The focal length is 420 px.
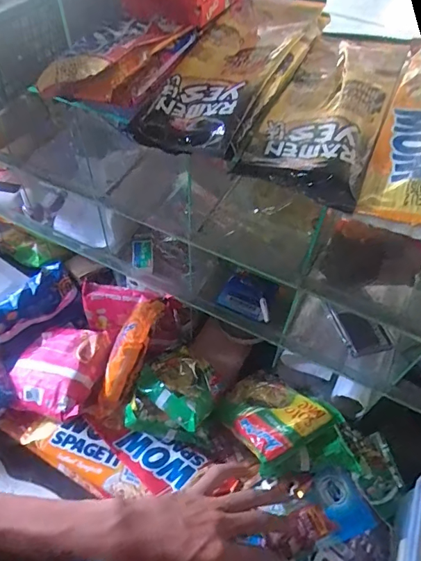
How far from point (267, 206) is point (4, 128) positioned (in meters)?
0.35

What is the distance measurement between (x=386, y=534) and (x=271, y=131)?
0.47 meters

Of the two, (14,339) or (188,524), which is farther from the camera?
(14,339)

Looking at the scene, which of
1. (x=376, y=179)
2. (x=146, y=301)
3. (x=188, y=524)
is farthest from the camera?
(x=146, y=301)

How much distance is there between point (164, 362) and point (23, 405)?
0.18m

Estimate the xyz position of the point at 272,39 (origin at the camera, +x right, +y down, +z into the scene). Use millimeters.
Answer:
(61, -237, 410)

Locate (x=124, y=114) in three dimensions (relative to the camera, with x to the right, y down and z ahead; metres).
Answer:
(-0.077, -0.147, 0.367)

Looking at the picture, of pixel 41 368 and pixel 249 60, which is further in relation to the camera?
pixel 41 368

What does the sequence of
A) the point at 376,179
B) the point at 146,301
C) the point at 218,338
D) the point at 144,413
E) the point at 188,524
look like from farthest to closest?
1. the point at 218,338
2. the point at 146,301
3. the point at 144,413
4. the point at 188,524
5. the point at 376,179

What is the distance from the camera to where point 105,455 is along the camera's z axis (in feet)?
1.61

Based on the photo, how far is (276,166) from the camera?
12.87 inches

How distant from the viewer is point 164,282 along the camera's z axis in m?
0.59

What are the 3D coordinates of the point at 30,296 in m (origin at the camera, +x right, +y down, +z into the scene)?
(-0.254, 0.023, 0.584)

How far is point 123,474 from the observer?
0.48m

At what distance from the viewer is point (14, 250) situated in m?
0.68

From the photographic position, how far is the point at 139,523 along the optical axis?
0.38 metres

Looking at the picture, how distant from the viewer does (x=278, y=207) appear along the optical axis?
568 mm

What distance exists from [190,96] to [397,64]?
8.43 inches

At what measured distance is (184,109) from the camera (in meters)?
0.36

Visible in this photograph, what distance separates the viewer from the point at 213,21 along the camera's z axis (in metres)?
0.42

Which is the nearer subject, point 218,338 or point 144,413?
point 144,413

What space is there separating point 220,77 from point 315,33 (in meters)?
0.13

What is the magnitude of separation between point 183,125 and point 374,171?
159 millimetres
